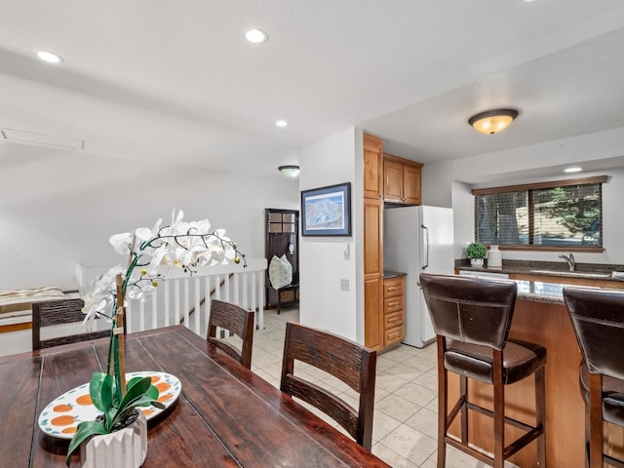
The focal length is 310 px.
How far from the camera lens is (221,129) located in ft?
10.5

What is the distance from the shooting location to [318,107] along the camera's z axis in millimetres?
2611

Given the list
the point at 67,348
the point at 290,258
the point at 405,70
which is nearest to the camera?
the point at 67,348

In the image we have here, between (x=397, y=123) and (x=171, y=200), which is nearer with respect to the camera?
(x=397, y=123)

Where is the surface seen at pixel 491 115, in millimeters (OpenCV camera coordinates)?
(1550, -1021, 2660)

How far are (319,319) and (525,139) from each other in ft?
10.1

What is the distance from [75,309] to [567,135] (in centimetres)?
462

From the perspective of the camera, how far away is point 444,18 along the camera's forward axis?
5.12 ft

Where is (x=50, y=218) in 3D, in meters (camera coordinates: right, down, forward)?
(-3.28, -0.19, 3.86)

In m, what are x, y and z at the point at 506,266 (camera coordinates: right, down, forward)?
(2.78, 0.47, 4.41)

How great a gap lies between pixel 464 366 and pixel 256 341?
115 inches

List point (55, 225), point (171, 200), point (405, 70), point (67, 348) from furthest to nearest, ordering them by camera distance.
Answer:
point (171, 200) > point (55, 225) > point (405, 70) > point (67, 348)

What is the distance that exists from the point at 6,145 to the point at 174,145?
1.88 metres

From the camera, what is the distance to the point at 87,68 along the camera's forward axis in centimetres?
201

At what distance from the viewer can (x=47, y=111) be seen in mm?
2684

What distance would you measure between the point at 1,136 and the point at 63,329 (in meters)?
2.28

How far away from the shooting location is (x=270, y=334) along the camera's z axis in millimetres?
4234

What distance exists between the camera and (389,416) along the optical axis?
228 centimetres

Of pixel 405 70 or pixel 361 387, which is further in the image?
pixel 405 70

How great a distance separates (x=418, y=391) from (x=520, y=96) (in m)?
2.55

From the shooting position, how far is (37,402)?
3.41ft

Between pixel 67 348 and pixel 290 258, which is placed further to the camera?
pixel 290 258

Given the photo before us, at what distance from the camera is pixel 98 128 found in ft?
10.3
